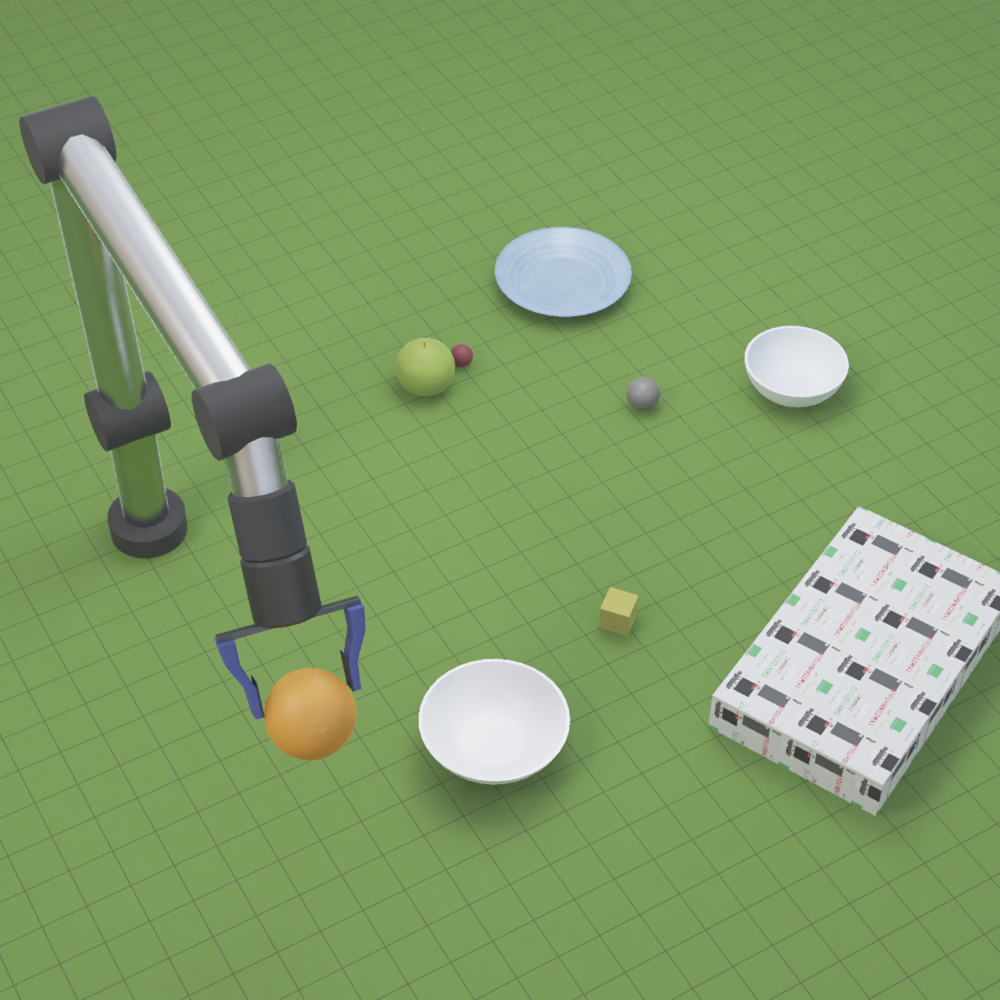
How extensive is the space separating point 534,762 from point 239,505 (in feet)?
1.531

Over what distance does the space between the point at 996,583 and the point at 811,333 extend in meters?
0.436

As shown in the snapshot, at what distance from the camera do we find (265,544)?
5.731ft

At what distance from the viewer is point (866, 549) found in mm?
2167

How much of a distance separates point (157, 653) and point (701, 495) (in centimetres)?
64.1

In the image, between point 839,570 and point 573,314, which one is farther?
point 573,314

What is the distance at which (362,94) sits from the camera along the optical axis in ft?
9.246

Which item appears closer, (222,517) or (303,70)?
(222,517)

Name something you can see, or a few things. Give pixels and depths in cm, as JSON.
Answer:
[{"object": "ball", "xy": [462, 355], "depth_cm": 241.8}]

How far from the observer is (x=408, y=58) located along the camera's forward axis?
9.442 feet

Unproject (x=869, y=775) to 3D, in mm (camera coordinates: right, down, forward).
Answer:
(363, 271, 1966)

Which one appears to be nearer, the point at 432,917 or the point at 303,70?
the point at 432,917

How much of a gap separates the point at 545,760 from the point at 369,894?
8.81 inches

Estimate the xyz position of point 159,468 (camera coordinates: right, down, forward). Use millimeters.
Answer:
(-369, -34, 2169)

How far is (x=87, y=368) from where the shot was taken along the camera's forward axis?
2434 mm

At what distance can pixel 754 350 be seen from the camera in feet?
7.919

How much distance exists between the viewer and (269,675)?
83.27 inches

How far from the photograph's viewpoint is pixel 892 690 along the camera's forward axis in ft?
6.683
